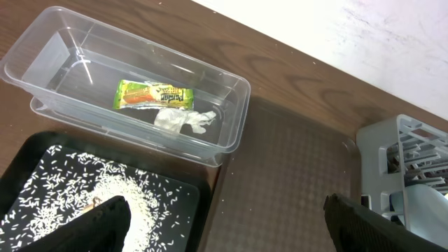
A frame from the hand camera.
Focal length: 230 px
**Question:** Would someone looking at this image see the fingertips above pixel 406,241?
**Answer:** Yes.

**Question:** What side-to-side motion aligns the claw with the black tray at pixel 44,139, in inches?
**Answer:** Left 10.9 inches.

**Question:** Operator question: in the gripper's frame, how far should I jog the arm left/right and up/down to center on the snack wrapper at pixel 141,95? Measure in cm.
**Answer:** Left 15.0 centimeters, down 5.6 centimeters.

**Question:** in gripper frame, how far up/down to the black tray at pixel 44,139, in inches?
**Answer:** Down 3.9 inches.

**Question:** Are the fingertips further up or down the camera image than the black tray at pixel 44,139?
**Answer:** Down.

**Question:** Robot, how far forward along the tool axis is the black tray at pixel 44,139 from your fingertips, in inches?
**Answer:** 9.0 inches.

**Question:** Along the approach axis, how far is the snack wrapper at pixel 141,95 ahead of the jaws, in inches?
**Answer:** 12.3 inches.

